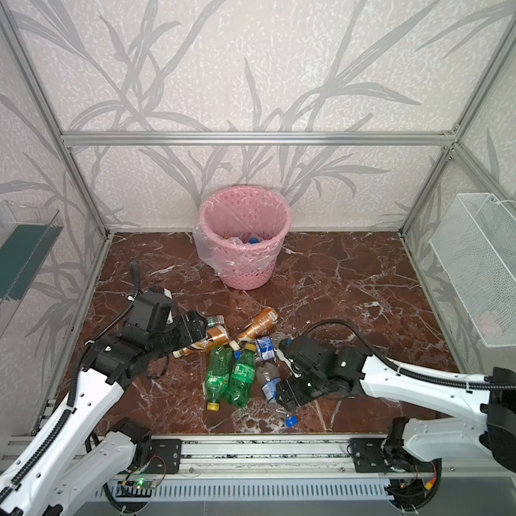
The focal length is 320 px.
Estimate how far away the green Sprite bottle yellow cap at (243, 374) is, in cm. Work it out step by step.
True size: about 16.6 cm
Opposite edges: (237, 406), (249, 342)
Apparent size = sqrt((249 - 237)^2 + (406 - 342)^2) = 65 px
Depth = focal length * true size / apparent size = 320 * 16.6 / 65 = 81.7 cm
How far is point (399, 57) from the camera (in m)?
0.83
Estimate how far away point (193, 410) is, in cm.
82.3
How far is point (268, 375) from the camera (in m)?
0.85
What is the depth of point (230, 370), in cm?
84.3
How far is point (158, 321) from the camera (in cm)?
57.2
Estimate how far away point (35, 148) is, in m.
0.89
